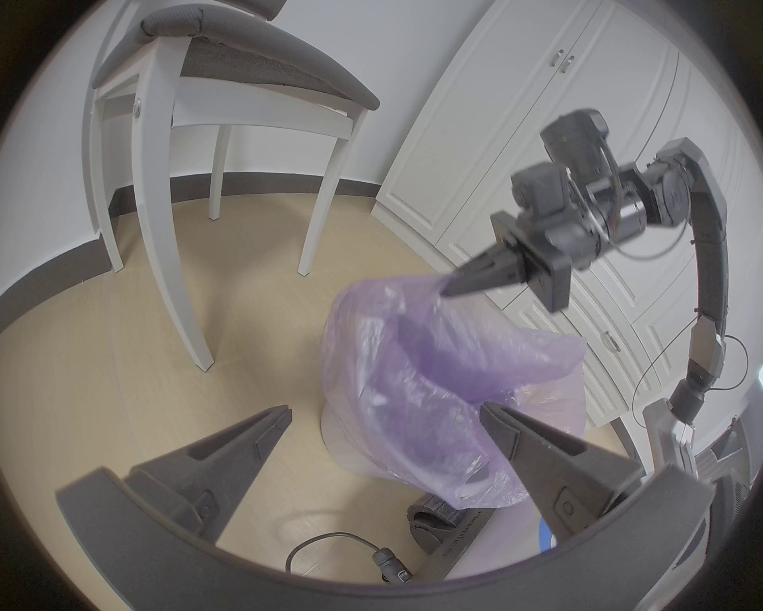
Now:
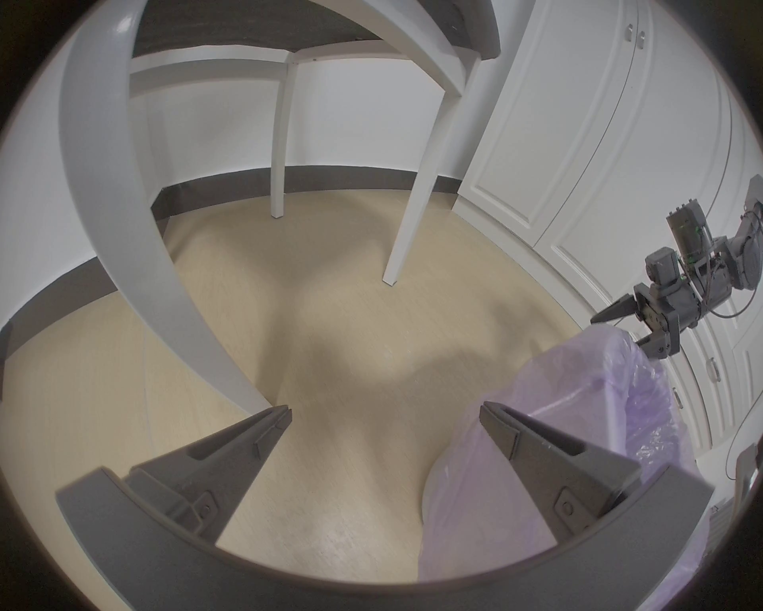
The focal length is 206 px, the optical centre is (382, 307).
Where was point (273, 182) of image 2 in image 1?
[212, 188]
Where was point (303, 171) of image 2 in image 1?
[239, 177]
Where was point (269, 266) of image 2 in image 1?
[208, 261]
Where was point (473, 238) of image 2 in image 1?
[385, 237]
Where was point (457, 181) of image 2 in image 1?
[377, 187]
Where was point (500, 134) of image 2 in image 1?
[413, 150]
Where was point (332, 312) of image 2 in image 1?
[257, 296]
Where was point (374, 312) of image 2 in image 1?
[289, 296]
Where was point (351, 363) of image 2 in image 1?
[270, 330]
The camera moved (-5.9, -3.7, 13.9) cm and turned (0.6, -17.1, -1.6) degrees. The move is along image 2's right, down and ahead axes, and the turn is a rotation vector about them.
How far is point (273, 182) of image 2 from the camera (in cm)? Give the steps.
In image 1: (212, 188)
Lens distortion: too large to triangulate
Estimated depth ~ 43.2 cm
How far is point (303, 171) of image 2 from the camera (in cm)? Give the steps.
In image 1: (239, 177)
Lens distortion: too large to triangulate
Estimated depth ~ 58.7 cm
